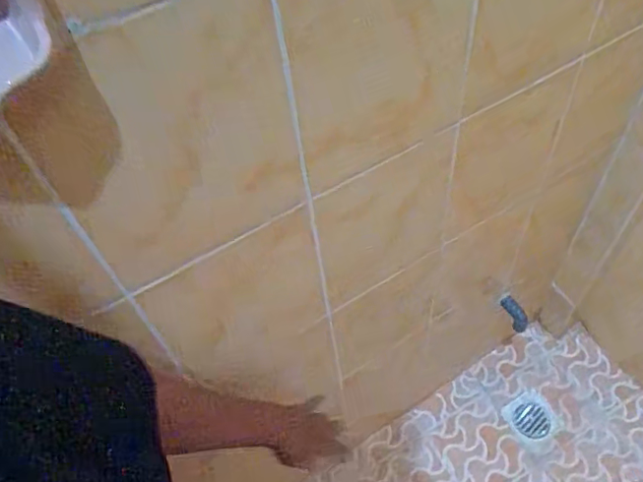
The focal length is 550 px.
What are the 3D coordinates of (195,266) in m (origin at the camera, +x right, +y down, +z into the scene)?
(-0.124, 0.025, 0.549)

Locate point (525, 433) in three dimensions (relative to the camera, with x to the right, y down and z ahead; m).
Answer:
(0.482, 0.455, 1.282)

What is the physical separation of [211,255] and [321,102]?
0.19 metres

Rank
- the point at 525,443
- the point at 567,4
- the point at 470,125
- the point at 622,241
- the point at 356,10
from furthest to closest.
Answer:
the point at 525,443 → the point at 622,241 → the point at 470,125 → the point at 567,4 → the point at 356,10

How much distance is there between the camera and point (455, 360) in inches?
50.54

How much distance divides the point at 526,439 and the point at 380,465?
351 millimetres

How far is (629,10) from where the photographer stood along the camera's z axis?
631mm

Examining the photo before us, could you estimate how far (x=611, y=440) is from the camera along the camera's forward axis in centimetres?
124.6

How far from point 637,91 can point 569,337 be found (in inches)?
29.50

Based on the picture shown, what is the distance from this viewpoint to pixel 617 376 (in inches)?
51.71

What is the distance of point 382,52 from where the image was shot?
0.51 meters

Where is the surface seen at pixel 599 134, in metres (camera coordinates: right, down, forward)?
(0.439, -0.169, 0.852)

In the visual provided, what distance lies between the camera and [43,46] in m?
0.32

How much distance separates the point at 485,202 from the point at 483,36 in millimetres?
301

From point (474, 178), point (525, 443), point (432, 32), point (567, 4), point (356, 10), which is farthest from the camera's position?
point (525, 443)

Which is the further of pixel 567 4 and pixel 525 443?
pixel 525 443

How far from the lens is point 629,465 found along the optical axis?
1.21 meters

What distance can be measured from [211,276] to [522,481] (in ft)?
3.25

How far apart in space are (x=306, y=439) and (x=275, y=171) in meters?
0.32

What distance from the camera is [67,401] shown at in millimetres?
331

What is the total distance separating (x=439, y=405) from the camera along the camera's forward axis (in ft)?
4.33

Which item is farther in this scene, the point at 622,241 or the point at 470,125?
the point at 622,241

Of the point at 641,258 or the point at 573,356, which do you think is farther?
the point at 573,356
